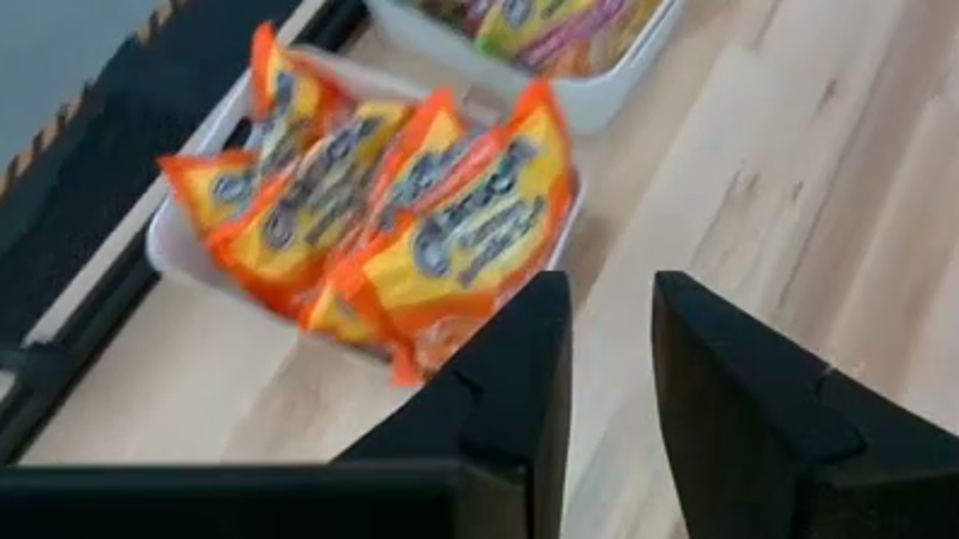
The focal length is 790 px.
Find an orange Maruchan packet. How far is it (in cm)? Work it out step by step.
Position in the image: (274, 245)
Edge pixels: (246, 291), (363, 104)
Span in the image = √((363 - 246)² + (291 - 104)²) = 221 px
True span ≈ 11.1 cm
Depth = focal length × true span / span in the image = 790 × 11.1 / 221 = 39.7 cm
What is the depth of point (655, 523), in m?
0.402
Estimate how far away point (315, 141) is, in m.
0.418
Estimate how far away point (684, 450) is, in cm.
8.9
